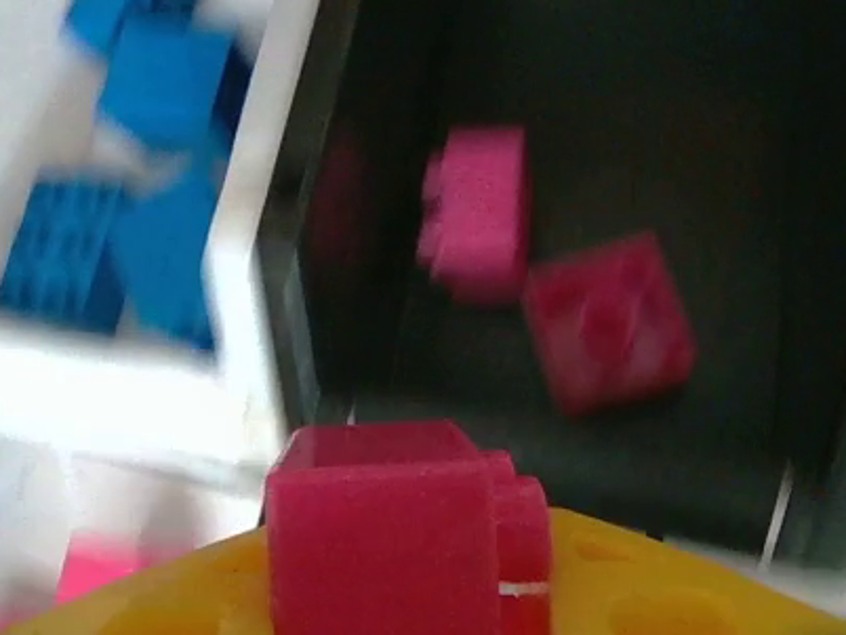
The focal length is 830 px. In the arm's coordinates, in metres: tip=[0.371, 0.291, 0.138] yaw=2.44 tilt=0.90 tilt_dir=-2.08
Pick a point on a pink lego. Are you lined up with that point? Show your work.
Pink lego: at (384, 533)
Where the gripper would land if it went straight down: (411, 563)
Gap right in the image ≈ 0.006 m (measured in the arm's xy plane; from this camera angle, the point appears left of the landing spot)
Gap up in the image ≈ 0.000 m
Image right, in the arm's axes = (cos(yaw), sin(yaw)) = (cos(2.44), sin(2.44)) = (-0.764, 0.645)
Image up, in the arm's axes = (-sin(yaw), cos(yaw)) = (-0.645, -0.764)
Move = gap right · image right + gap up · image up = 0.006 · (-0.764, 0.645) + 0.000 · (-0.645, -0.764) = (-0.005, 0.004) m
Target = tip + move = (0.371, 0.291) + (-0.005, 0.004) = (0.366, 0.295) m
Distance to move = √((-0.005)² + 0.004²) = 0.006 m
Lined up (within 0.02 m)? 0.006 < 0.02, so yes
